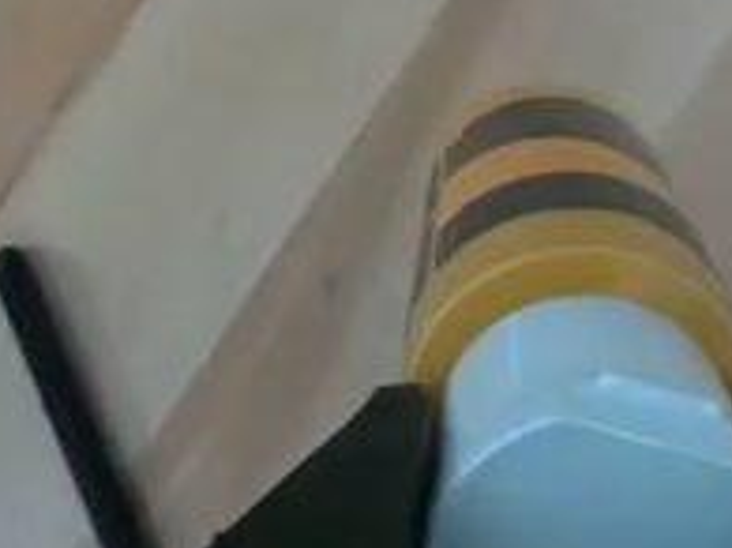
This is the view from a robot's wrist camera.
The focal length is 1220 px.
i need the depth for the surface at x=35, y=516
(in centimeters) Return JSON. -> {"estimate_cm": 24.5}
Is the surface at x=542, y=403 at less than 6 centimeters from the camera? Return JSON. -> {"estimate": false}
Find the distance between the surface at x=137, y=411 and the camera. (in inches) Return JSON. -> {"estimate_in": 9.4}
